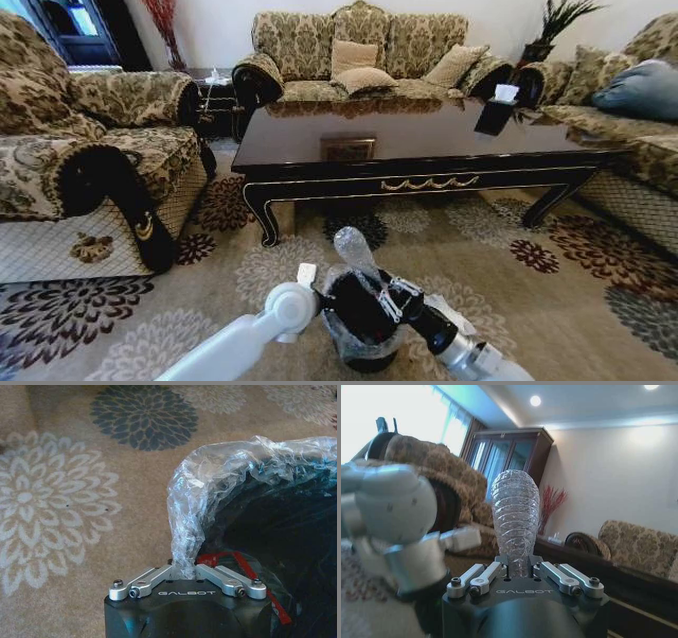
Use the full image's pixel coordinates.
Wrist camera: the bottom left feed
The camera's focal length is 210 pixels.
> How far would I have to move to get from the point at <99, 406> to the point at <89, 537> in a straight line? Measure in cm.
about 48.1 centimeters
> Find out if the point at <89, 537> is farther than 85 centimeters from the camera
no
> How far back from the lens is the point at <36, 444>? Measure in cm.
about 58.2 centimeters
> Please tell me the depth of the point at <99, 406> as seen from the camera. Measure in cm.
about 70.5 centimeters
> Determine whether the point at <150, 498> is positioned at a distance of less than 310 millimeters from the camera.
no
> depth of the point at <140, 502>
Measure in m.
about 0.556 meters
